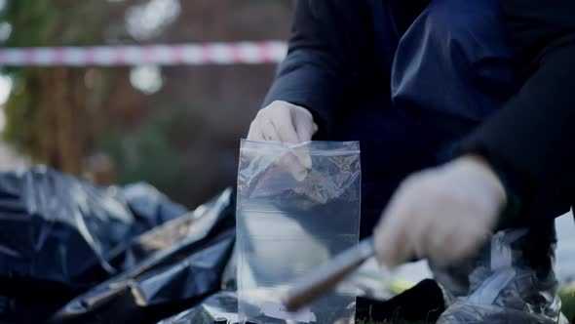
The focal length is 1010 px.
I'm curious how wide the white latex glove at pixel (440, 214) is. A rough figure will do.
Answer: 9 centimetres
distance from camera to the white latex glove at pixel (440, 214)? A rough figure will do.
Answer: 91 centimetres
